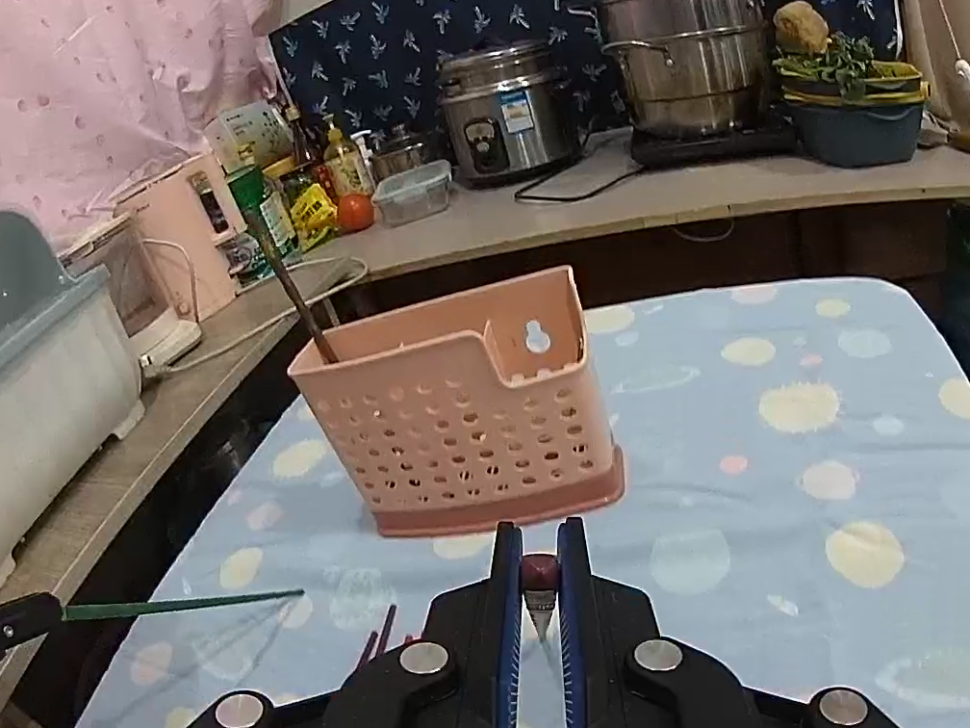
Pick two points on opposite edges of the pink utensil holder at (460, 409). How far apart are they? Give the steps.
True size ~ 15.9 cm
Edge pixels: (425, 303), (486, 528)
Size in the image = sqrt((486 - 425)**2 + (528 - 303)**2) = 233 px
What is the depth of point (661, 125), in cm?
91.0
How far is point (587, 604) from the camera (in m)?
0.089
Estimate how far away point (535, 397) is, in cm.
35.0
